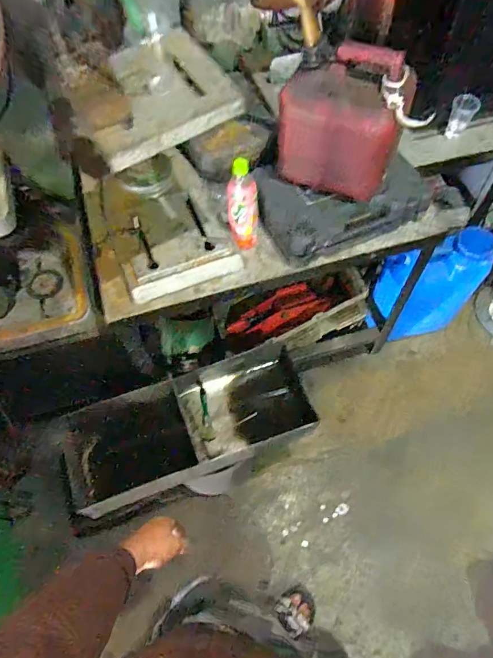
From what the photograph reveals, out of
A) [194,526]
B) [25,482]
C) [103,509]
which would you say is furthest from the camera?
[194,526]

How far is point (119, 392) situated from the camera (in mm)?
1157

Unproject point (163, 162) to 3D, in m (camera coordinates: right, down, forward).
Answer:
(-0.192, -0.372, 1.024)

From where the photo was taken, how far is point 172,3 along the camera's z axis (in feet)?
3.78

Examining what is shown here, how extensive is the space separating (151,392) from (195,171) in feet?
1.91

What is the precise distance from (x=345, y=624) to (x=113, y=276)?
1.15m

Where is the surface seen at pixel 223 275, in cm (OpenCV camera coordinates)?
(-5.1, -11.0, 93.9)

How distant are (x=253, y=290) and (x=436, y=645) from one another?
1.21m

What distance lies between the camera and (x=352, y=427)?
1.43m

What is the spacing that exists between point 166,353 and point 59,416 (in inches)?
14.33

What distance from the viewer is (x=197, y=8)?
3.819 ft

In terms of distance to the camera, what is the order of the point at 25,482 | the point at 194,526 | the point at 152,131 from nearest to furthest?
the point at 152,131
the point at 25,482
the point at 194,526

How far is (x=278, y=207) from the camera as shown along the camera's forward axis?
963 millimetres

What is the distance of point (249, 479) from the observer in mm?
1300

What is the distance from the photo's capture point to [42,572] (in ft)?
3.44

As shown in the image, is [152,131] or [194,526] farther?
[194,526]

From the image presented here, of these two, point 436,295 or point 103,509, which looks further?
point 436,295

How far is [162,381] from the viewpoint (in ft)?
3.84

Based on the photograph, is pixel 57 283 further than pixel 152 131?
Yes

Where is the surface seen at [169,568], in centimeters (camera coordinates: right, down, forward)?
(-23.9, 74.0, 116.8)

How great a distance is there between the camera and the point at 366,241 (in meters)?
0.98

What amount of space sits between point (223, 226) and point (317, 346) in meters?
0.51

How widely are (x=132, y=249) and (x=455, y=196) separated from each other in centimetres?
98.3
